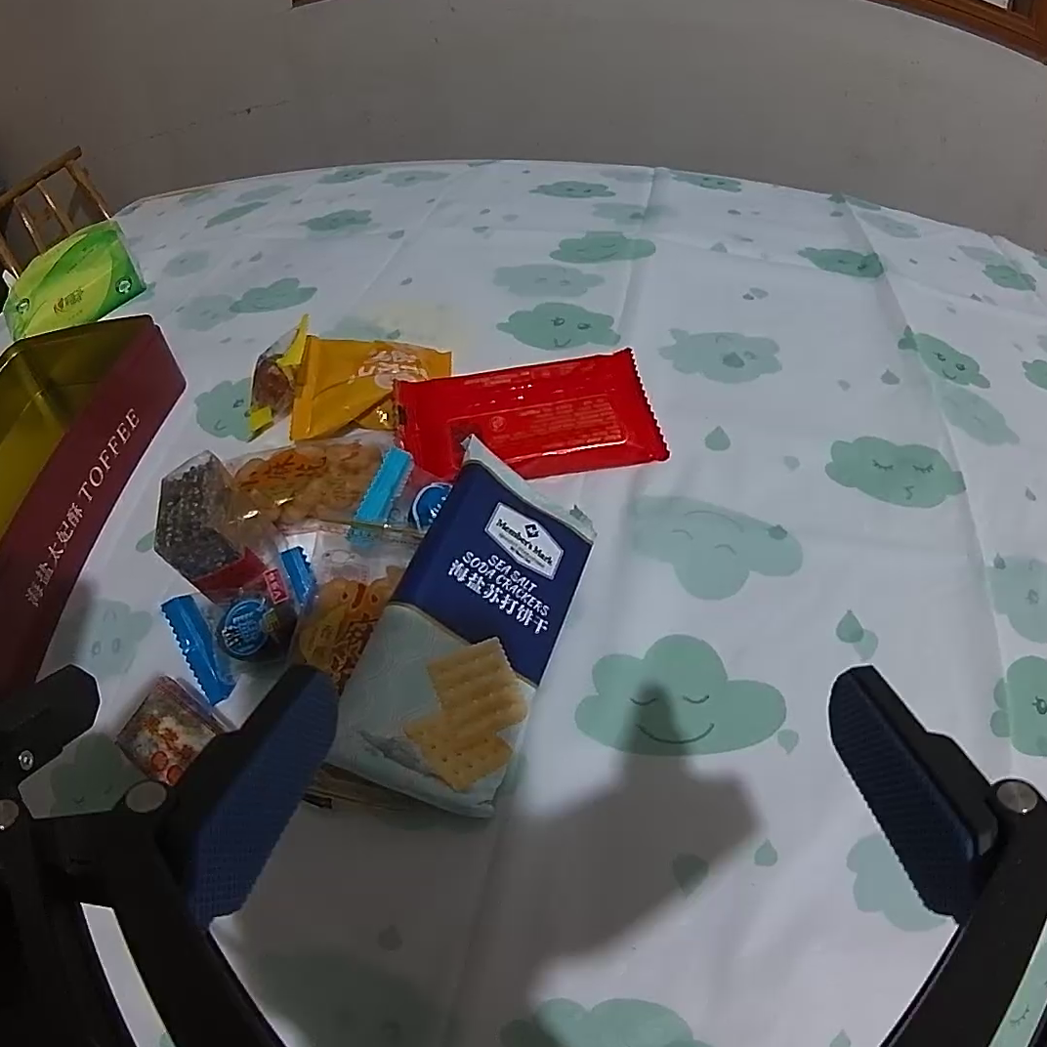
Suppose the image is rotated 180 degrees. Which of the blue soda cracker pack or the red packet at column 528, row 417 would end up nearer the top edge?
Answer: the blue soda cracker pack
Cropping in from just one edge, from which edge, bottom or top, would the blue soda cracker pack survive longer than the red packet at column 528, row 417?
Answer: top
